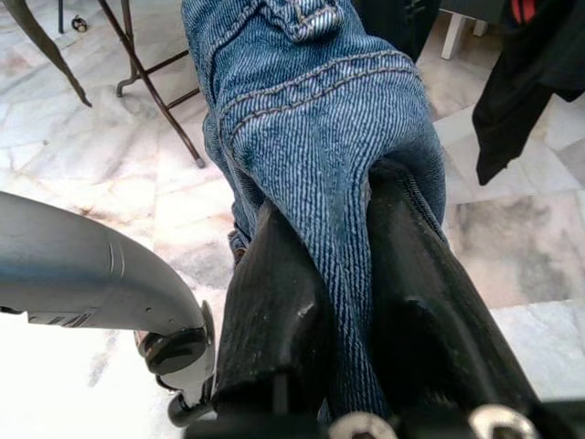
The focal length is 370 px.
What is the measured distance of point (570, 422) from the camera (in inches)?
2.31

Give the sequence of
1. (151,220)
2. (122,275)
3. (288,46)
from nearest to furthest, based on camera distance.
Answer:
(288,46)
(122,275)
(151,220)

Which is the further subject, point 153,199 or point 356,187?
point 153,199

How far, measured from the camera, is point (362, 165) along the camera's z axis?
69 millimetres

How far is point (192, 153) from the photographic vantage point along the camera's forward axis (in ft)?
3.698

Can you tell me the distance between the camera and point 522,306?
0.806 m

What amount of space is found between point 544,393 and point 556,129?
0.772 metres

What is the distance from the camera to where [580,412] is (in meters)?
0.062

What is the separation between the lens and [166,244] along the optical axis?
3.186 feet

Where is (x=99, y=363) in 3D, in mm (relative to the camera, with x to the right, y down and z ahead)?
(-436, 340, 823)

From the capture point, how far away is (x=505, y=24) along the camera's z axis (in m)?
0.586

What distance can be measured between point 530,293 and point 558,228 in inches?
8.01

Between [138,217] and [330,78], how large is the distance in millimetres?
1050

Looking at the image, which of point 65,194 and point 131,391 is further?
point 65,194

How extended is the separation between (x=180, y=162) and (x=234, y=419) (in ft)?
3.778

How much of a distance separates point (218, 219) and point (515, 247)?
29.71 inches

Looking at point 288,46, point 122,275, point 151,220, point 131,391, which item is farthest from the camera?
point 151,220

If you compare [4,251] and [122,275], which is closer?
[4,251]

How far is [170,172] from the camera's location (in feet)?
3.692

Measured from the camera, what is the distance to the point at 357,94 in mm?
77

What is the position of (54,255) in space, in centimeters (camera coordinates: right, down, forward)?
(-17.1, 3.1, 26.2)

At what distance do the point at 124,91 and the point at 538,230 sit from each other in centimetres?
142.6

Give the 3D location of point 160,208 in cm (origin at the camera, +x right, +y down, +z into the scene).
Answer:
(-37.5, -1.1, 104.3)
